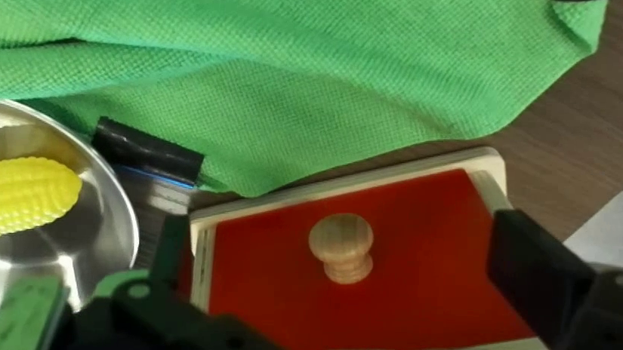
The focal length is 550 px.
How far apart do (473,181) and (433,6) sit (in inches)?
3.04

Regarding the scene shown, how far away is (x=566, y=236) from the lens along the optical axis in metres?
0.29

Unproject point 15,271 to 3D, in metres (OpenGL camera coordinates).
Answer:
(-0.155, -0.051, -0.276)

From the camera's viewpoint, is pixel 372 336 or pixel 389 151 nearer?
pixel 372 336

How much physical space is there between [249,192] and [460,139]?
97 millimetres

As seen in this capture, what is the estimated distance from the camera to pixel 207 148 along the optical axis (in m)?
0.25

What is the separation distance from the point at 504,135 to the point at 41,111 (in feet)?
0.66

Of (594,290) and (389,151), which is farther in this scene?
(389,151)

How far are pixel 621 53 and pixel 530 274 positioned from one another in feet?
0.44

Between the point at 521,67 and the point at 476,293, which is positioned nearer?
the point at 476,293

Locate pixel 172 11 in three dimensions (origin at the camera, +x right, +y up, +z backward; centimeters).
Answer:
(-5.1, 6.0, -19.9)

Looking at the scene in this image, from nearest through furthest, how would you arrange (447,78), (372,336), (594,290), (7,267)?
(594,290), (372,336), (447,78), (7,267)

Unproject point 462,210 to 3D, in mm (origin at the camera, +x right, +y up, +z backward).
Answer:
(61, -14, -235)

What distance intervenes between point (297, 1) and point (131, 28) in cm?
6.4

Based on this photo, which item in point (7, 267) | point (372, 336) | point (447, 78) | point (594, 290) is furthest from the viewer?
point (7, 267)

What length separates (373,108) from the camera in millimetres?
240

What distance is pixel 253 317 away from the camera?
0.22 meters

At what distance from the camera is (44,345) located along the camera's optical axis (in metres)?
0.09

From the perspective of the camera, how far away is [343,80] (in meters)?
0.22

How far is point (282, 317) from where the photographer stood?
21.5cm

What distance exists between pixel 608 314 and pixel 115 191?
19.3cm

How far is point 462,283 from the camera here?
209 millimetres

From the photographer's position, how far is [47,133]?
0.767 ft
